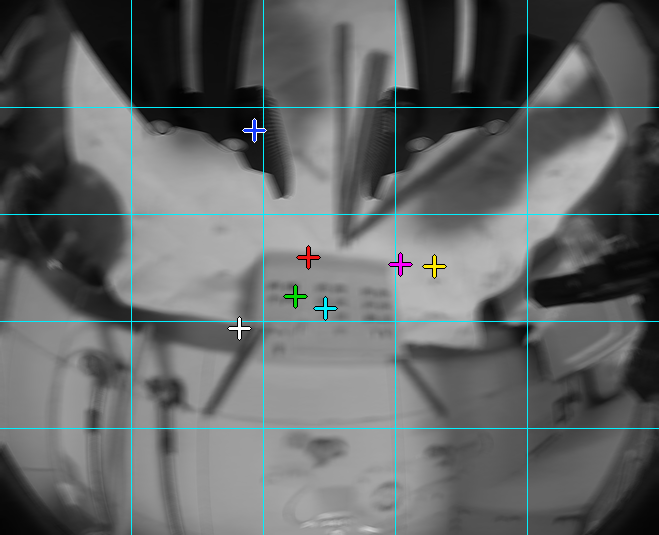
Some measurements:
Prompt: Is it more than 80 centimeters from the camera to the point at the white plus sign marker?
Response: no

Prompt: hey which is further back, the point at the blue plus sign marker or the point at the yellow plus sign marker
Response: the point at the yellow plus sign marker

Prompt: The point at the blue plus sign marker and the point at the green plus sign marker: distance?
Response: around 25 centimeters

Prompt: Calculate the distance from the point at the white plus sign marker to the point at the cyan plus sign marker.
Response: around 18 centimeters

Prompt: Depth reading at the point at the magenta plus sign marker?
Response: around 38 centimeters

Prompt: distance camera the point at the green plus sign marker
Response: around 31 centimeters

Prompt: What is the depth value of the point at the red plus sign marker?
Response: around 35 centimeters

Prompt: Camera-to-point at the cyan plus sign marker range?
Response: around 31 centimeters

